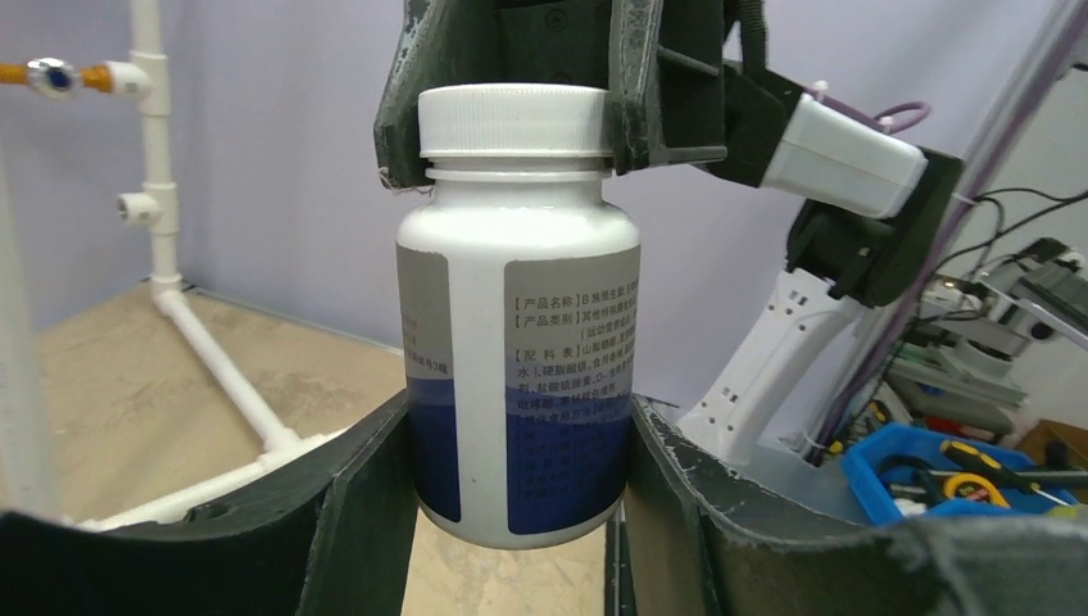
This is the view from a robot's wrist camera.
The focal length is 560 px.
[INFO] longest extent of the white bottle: 0.087 m
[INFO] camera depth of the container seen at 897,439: 0.759 m
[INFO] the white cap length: 0.034 m
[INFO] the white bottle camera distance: 0.096 m
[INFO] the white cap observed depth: 0.095 m
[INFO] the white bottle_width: 0.046 m
